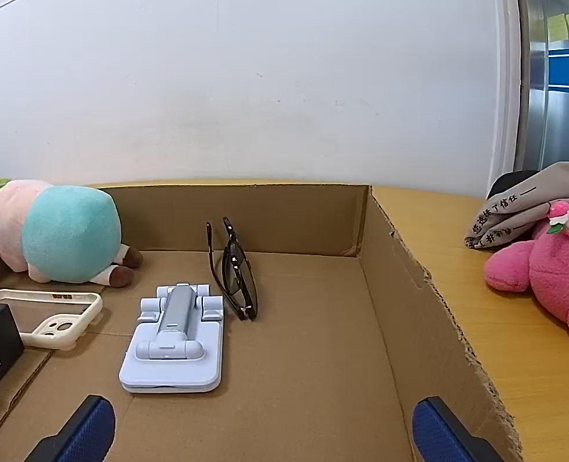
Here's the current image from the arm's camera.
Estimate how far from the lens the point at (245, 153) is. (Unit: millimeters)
849 mm from the camera.
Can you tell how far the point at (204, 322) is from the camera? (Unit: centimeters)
24.3 cm or so.
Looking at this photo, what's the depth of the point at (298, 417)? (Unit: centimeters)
18.5 cm, roughly.
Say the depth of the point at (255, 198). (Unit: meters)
About 0.382 m from the camera.
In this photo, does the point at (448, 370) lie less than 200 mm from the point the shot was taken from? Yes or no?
Yes
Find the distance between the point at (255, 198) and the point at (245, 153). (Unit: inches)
roughly 19.5 in
